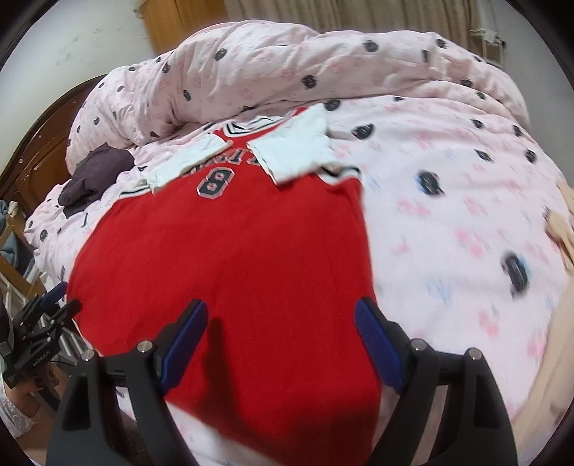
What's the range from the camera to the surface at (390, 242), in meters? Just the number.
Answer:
0.141
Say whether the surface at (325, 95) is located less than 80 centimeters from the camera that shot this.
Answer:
yes
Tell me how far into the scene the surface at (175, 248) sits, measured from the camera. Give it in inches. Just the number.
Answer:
6.7
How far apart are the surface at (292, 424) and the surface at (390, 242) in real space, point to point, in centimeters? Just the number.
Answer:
13.0
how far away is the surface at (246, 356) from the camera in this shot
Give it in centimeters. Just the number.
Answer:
10.9
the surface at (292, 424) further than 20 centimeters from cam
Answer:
no
